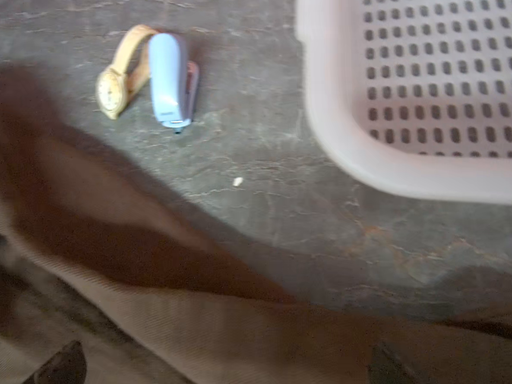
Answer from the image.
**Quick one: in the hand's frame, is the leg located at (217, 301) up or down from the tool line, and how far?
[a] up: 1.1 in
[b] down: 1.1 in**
b

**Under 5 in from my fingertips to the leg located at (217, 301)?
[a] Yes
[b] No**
a

